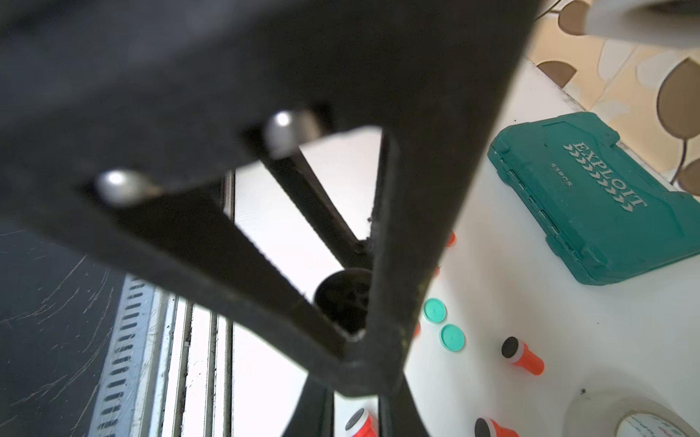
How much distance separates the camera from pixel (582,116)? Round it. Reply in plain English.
Looks like 0.41 meters.
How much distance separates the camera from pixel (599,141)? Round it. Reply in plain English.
Looks like 0.38 meters.
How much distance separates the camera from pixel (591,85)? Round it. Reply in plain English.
Looks like 0.52 meters.
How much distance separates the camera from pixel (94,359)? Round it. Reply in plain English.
Looks like 0.27 meters.
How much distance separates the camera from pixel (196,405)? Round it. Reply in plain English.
Looks like 0.25 meters.
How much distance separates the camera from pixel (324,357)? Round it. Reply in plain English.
Looks like 0.06 meters.
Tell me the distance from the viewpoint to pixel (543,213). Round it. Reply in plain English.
Approximately 0.34 meters.
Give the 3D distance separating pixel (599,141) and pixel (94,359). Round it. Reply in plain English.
~0.72 meters
